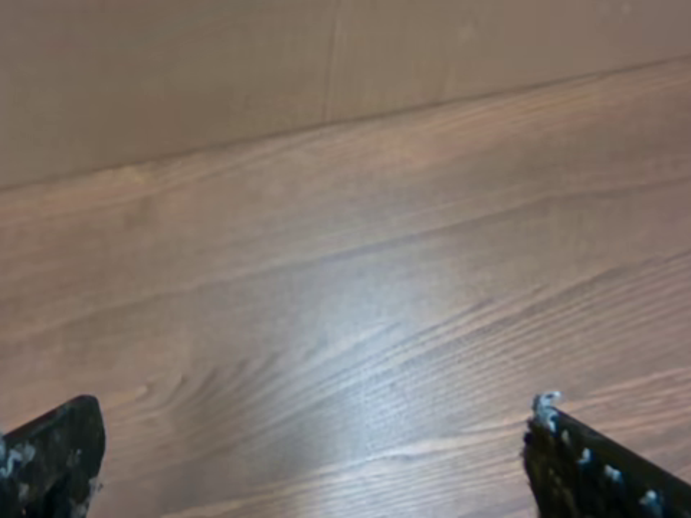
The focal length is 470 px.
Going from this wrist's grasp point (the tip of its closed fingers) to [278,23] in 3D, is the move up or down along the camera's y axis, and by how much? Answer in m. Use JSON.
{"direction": "up", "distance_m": 0.247}

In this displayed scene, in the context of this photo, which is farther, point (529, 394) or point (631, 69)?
point (631, 69)

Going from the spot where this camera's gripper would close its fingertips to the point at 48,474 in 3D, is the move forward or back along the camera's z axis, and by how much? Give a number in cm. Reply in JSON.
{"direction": "back", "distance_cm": 2.2}

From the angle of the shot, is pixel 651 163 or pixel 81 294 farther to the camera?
pixel 651 163

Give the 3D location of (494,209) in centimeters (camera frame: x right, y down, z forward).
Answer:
(17.6, -5.9, 56.4)

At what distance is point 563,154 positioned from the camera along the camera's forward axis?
0.60 metres

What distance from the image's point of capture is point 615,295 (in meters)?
0.54

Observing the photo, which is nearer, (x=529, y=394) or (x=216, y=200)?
(x=529, y=394)

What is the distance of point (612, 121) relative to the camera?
620 millimetres

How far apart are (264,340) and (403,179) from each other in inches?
9.89

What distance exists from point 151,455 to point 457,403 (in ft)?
1.01

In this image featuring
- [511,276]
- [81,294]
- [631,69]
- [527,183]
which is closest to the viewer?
[81,294]

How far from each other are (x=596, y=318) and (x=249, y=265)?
387 millimetres

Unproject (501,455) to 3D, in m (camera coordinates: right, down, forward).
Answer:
(0.155, 0.196, 0.471)

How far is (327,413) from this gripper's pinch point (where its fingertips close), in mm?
394

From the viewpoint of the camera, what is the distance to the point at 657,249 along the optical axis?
56.3 centimetres

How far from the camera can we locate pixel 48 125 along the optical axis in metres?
0.45

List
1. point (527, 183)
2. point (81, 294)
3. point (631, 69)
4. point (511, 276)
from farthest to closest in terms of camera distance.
point (631, 69), point (527, 183), point (511, 276), point (81, 294)

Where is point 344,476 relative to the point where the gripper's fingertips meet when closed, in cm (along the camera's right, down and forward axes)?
(0.5, 17.7, 35.6)

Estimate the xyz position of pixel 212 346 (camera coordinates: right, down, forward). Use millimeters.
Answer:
(-139, 91, 482)

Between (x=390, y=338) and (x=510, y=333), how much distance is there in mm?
130

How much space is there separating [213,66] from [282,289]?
0.24 metres

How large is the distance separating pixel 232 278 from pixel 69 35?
26.8 cm

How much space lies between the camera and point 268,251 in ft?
1.71

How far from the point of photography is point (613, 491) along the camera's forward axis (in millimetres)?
70

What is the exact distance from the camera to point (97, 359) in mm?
467

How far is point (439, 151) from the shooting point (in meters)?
0.58
